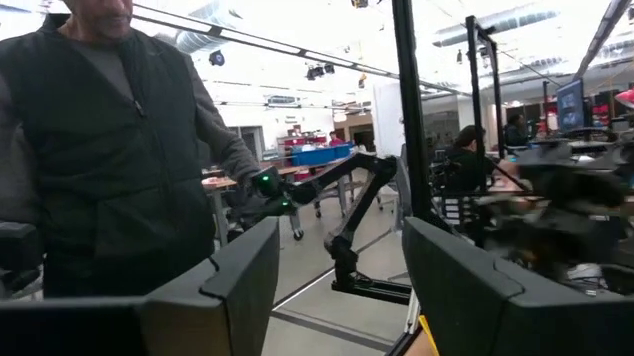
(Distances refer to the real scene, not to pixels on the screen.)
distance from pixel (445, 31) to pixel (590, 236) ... 524.0cm
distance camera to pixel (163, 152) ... 71.5cm
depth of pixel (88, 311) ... 3.5cm
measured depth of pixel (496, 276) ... 6.6cm
